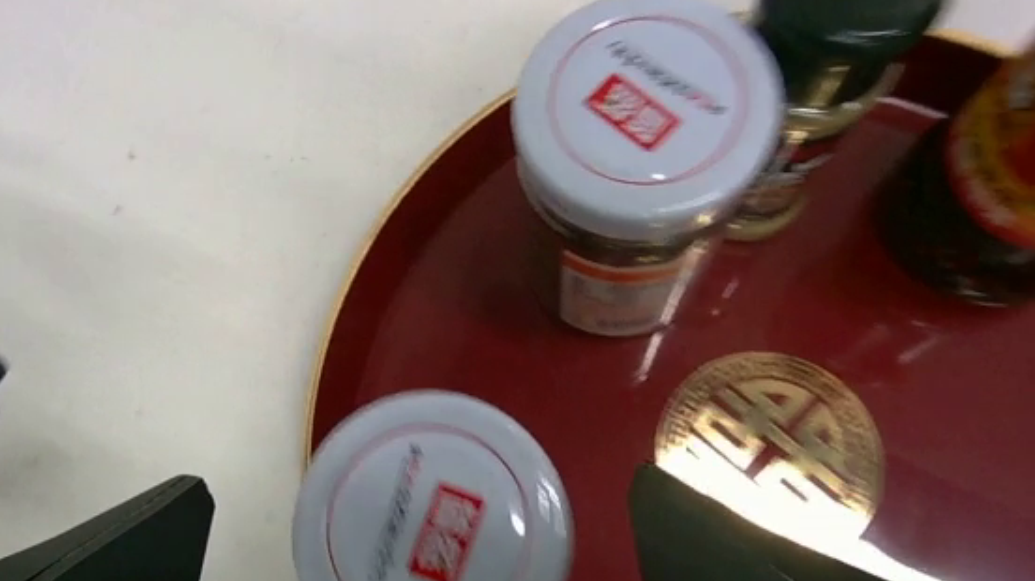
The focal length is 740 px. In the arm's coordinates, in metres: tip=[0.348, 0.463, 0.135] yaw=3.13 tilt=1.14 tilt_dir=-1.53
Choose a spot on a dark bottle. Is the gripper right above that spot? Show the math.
Dark bottle: at (968, 201)
Where the gripper would land: (426, 497)
Gap right in the picture: about 0.150 m
Gap up in the picture: about 0.084 m
Picture right, in the arm's axes = (cos(yaw), sin(yaw)) = (cos(3.13), sin(3.13)) = (-1.000, 0.012)
Picture up, in the arm's axes = (-sin(yaw), cos(yaw)) = (-0.012, -1.000)
Move = gap right * picture right + gap up * picture up = 0.150 * (-1.000, 0.012) + 0.084 * (-0.012, -1.000) = (-0.151, -0.082) m
New position = tip + move = (0.348, 0.463) + (-0.151, -0.082) = (0.197, 0.381) m
Distance to move = sqrt((-0.151)^2 + (-0.082)^2) = 0.172 m
Lined up (within 0.02 m)? 0.172 >= 0.02, so no
